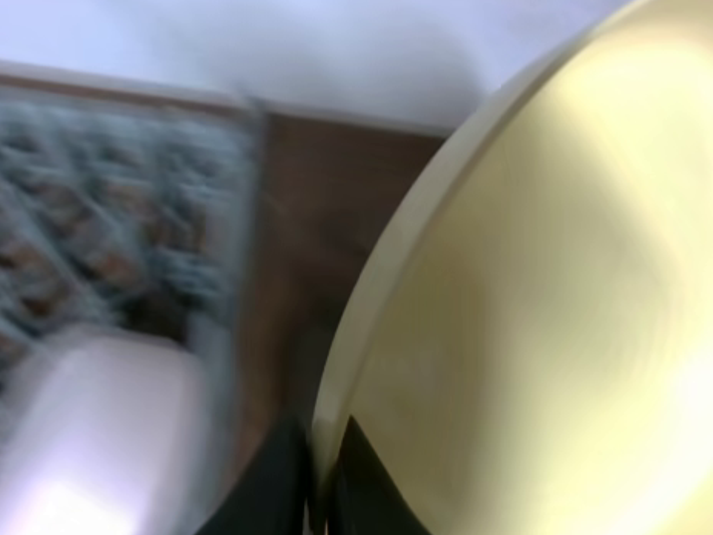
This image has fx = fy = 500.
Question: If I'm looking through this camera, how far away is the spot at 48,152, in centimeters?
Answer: About 33.0 centimetres.

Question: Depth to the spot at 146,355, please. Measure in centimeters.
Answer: About 20.4 centimetres.

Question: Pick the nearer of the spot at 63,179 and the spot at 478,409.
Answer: The spot at 478,409.

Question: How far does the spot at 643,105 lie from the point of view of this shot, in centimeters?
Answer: About 12.1 centimetres.

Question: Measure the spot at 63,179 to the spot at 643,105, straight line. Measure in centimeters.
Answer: About 33.7 centimetres.

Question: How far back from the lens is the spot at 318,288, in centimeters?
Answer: About 34.6 centimetres.

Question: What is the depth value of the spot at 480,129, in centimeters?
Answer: About 8.3 centimetres.

